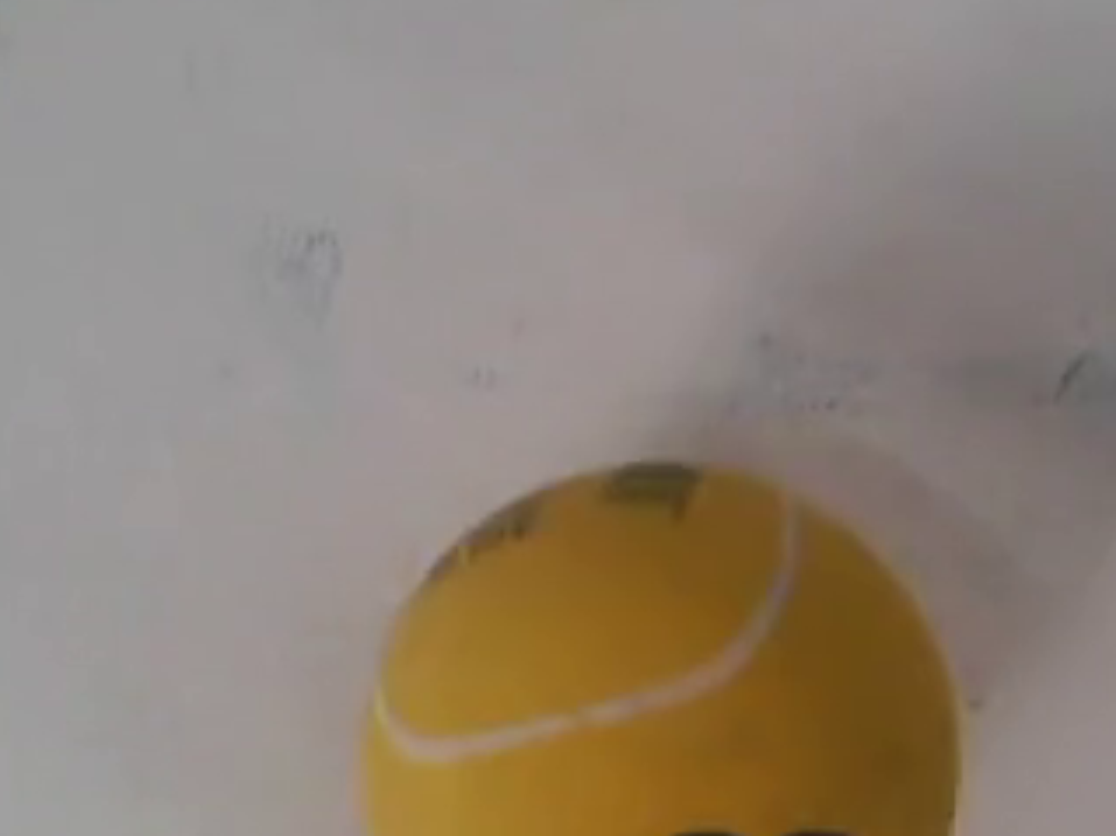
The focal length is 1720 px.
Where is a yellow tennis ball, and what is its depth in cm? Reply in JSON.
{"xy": [655, 652], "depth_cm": 15.0}
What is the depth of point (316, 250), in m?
0.218
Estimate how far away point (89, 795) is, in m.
0.195
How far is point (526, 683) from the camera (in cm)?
15.1
